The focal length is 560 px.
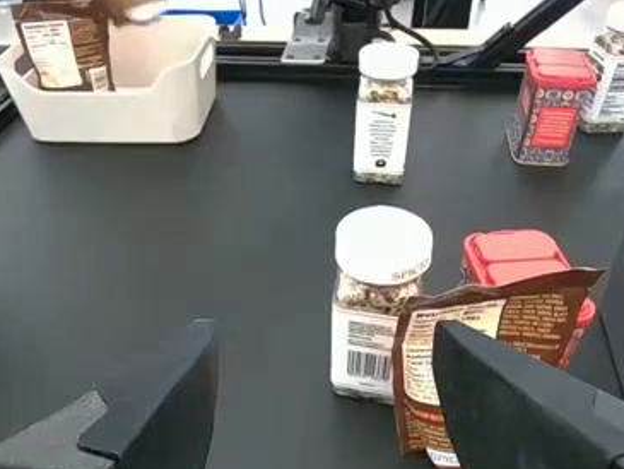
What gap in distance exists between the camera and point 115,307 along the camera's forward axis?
372 millimetres

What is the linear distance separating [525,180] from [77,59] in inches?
16.83

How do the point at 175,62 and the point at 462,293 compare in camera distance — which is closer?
the point at 462,293

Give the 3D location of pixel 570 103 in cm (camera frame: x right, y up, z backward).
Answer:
(20.8, 10.5, -46.7)

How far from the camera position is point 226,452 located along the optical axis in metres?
0.29

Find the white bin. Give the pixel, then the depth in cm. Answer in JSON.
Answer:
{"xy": [113, 96], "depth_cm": 51.5}

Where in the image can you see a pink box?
(525,273)

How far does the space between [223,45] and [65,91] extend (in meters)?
0.24

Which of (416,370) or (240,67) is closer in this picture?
(416,370)

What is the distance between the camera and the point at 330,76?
0.64 metres

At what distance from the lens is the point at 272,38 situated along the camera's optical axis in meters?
0.73

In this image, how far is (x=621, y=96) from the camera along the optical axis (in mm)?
525

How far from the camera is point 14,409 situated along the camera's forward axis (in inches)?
12.07

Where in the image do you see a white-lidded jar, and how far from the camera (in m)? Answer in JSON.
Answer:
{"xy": [380, 300], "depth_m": 0.261}

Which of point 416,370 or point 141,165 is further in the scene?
point 141,165

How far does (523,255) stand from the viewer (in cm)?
28.9

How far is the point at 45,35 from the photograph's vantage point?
0.51 metres

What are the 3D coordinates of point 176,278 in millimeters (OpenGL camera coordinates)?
(-98, -32, -394)

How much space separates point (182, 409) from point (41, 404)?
279 mm

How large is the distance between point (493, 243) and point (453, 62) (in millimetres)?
395

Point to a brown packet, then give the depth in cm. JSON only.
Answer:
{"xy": [520, 320], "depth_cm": 23.9}
